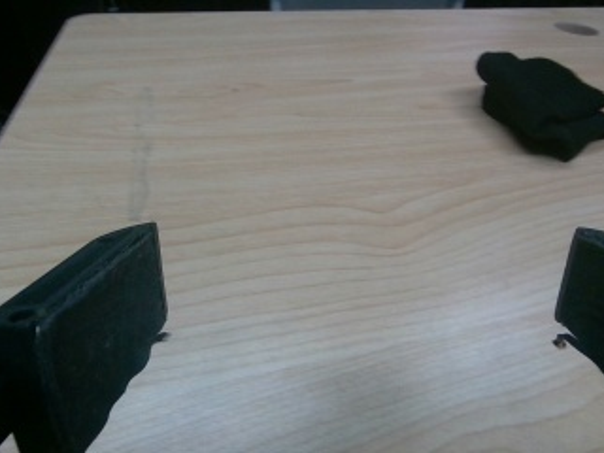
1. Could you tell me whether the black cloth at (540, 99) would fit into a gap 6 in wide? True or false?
True.
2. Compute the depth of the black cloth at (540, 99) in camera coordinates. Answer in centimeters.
~26 cm.
